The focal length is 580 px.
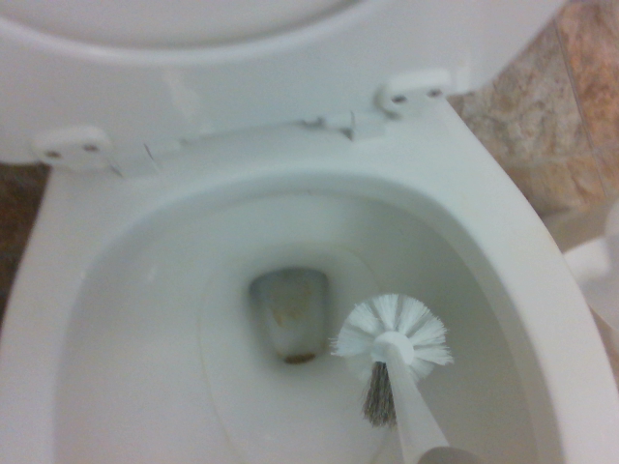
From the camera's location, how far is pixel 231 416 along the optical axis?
1.537 feet

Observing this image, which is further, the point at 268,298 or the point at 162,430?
the point at 268,298

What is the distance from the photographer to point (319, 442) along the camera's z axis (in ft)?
1.552

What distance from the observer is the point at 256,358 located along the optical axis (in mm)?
512

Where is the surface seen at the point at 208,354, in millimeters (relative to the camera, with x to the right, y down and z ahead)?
(-81, 103, 471)

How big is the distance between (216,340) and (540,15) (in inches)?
13.25

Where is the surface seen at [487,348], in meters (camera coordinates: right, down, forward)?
(0.113, 0.079, 0.376)

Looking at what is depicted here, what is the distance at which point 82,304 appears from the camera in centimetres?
34.1

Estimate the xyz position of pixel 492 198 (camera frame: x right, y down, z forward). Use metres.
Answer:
(0.110, -0.016, 0.354)

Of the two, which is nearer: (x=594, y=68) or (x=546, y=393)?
(x=546, y=393)

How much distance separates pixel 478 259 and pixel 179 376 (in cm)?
23.2

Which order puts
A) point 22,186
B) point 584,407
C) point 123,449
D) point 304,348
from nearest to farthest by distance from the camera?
point 584,407 → point 123,449 → point 304,348 → point 22,186

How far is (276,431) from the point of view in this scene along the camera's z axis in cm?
47.7

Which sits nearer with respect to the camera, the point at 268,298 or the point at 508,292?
the point at 508,292

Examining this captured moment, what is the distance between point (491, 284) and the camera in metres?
0.358

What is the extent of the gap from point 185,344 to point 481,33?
1.000 ft

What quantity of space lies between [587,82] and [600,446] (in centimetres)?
55.4

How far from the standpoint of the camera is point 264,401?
1.610ft

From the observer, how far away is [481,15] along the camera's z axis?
10.70 inches

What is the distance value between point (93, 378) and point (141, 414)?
0.171 ft

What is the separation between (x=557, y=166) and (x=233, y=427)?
0.500 meters

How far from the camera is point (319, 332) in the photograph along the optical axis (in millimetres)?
564

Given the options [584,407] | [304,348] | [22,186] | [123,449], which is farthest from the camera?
[22,186]
